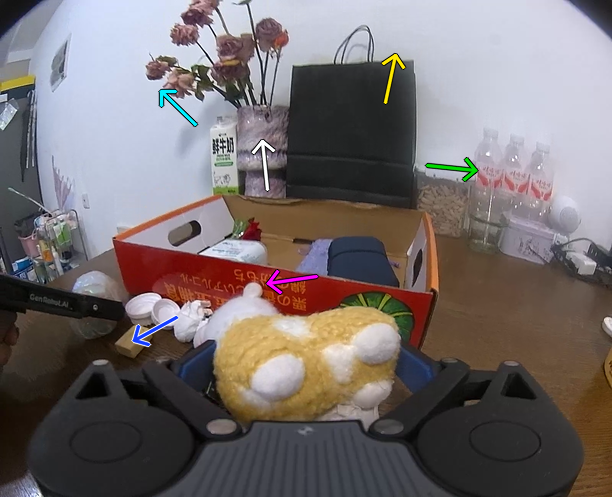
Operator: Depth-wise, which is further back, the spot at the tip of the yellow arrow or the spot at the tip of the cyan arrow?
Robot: the spot at the tip of the cyan arrow
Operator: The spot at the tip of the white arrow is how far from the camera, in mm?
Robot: 553 mm
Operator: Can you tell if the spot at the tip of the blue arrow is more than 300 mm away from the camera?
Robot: no
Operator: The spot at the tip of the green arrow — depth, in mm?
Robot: 464 mm
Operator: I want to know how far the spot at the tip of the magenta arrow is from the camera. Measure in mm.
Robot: 209 mm
